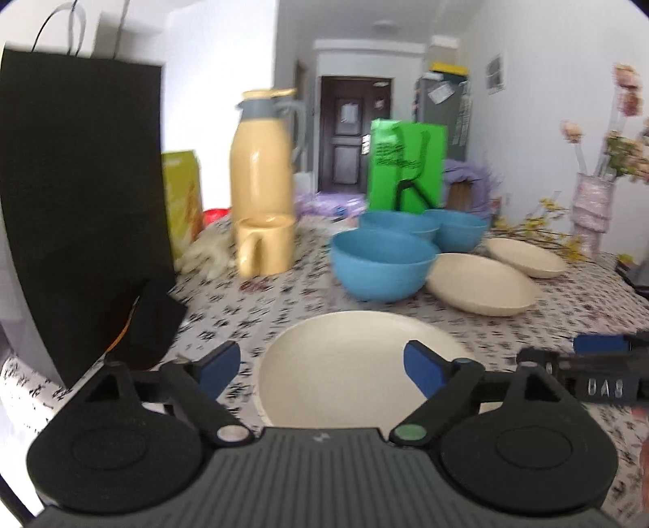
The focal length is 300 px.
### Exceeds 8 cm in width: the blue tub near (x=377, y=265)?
yes

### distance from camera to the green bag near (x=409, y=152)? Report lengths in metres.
0.646 m

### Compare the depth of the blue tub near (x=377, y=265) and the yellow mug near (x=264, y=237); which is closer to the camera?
the blue tub

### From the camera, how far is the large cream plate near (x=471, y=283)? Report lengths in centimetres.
46.9 cm

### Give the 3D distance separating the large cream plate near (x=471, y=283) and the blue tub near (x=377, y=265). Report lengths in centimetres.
23.0 cm

